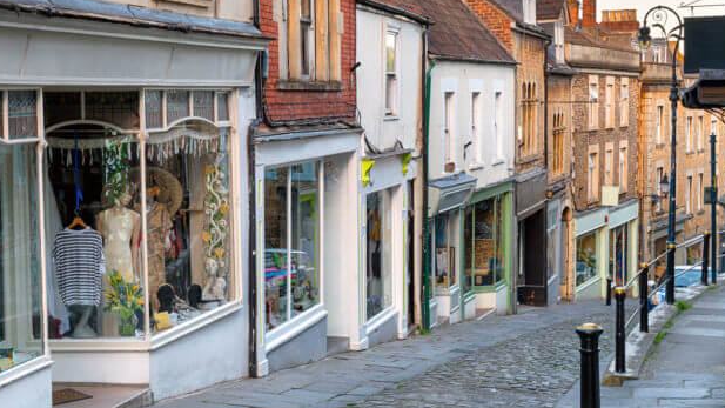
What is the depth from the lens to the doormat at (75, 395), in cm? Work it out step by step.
Opposite edges: (52, 399), (92, 396)
Actual span across the view: about 37.4 cm
Span in the image = sqrt((92 - 52)^2 + (399 - 396)^2) = 40 px
Focal length: about 1090 px
Depth = focal length * actual span / span in the image = 1090 * 37.4 / 40 = 1019.1 cm
